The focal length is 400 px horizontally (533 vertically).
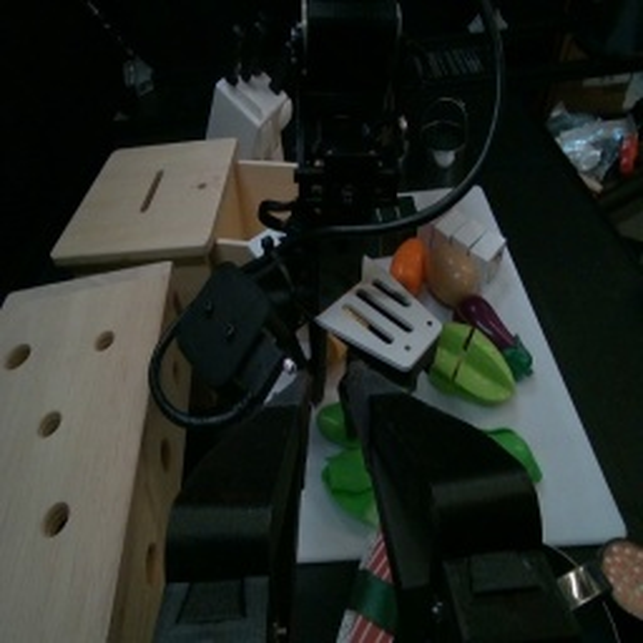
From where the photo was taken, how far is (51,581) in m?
0.174

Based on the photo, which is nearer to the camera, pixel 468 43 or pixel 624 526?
pixel 624 526

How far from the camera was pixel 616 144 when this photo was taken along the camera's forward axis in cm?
80.1

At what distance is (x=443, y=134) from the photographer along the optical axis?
22.30 inches

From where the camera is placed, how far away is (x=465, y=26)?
85.7cm

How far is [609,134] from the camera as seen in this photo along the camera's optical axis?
0.824 metres

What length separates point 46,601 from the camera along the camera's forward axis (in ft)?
0.556

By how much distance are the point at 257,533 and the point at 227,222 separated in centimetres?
34.9

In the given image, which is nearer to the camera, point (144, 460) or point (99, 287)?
point (144, 460)

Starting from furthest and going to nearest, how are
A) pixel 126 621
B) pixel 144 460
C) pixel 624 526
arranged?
1. pixel 624 526
2. pixel 144 460
3. pixel 126 621

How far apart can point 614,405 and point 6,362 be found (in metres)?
0.460

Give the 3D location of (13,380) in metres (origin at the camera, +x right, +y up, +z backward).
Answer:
(-0.192, -0.026, -0.242)

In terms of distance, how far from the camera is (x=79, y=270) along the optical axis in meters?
0.357

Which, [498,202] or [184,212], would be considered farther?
[498,202]

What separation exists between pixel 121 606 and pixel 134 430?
6.6cm

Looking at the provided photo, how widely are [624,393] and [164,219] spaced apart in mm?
422

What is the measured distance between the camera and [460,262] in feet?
1.259

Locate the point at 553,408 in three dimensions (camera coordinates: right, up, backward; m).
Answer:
(0.195, -0.053, -0.329)

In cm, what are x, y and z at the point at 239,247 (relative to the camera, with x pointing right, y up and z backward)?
(-7.6, 5.3, -36.3)

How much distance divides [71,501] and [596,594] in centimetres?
29.0

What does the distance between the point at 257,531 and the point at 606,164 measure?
3.108ft

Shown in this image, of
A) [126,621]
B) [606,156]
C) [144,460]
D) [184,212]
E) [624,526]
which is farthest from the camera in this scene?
[606,156]

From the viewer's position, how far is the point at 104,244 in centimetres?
34.6
